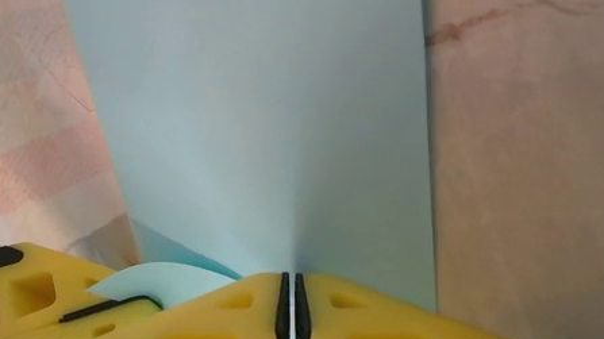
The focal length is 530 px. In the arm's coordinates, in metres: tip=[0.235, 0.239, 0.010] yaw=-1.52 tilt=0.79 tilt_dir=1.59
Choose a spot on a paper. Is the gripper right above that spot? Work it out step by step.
Paper: pixel (252, 16)
Where the gripper would land: (305, 290)
Gap right in the image ~ -0.011 m
Gap up in the image ~ 0.049 m
Image right, in the arm's axes = (cos(yaw), sin(yaw)) = (cos(-1.52), sin(-1.52)) = (0.051, -0.999)
Image up, in the arm's axes = (-sin(yaw), cos(yaw)) = (0.999, 0.051)
Move = gap right * image right + gap up * image up = -0.011 * (0.051, -0.999) + 0.049 * (0.999, 0.051) = (0.048, 0.013) m
Target = tip + move = (0.235, 0.239) + (0.048, 0.013) = (0.283, 0.252) m
Distance to move = sqrt(0.048**2 + 0.013**2) = 0.050 m
Lined up (within 0.02 m)? 0.050 >= 0.02, so no
